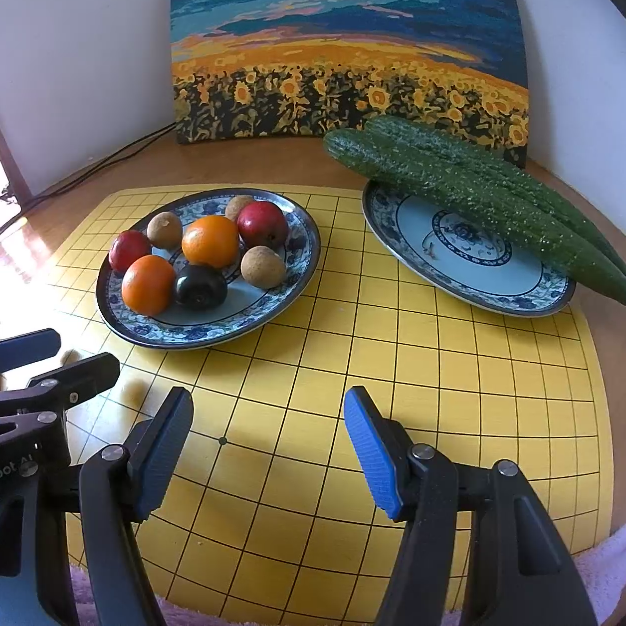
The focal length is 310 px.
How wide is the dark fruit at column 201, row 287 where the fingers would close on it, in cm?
I'd say 2.8 centimetres.
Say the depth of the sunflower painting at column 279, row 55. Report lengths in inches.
Around 11.2 inches.
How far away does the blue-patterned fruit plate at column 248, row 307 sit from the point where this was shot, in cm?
About 16.7 centimetres from the camera.
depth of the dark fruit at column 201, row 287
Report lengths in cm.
Approximately 15.4 centimetres.
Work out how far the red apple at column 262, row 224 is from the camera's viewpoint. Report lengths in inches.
It's roughly 6.8 inches from the lens.
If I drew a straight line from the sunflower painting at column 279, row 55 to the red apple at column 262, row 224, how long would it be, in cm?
Around 29.2 centimetres.
